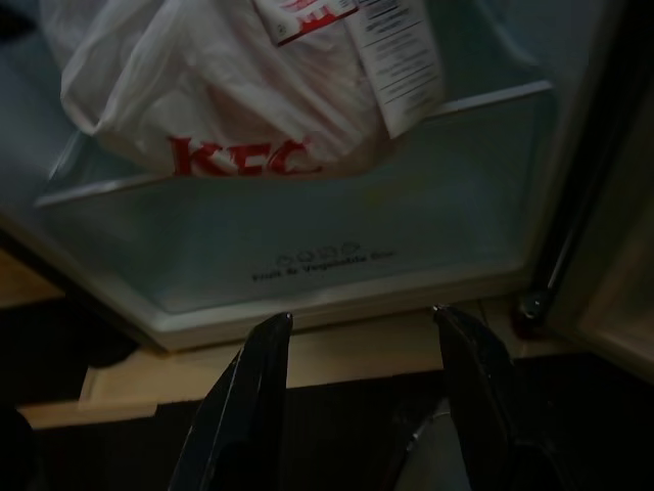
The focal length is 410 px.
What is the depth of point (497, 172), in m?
0.383
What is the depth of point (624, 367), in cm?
40.8
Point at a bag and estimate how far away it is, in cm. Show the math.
Location: (236, 102)
Endpoints: (61, 88), (370, 88)
Size in pixels = 370 − 61 = 309 px
Real size ≈ 17.5 cm
Distance = focal length × real size ÷ size in pixels = 410 × 17.5 ÷ 309 = 23.2 cm
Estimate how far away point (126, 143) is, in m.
0.262
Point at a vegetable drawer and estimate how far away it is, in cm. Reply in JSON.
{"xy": [358, 247], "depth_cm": 45.7}
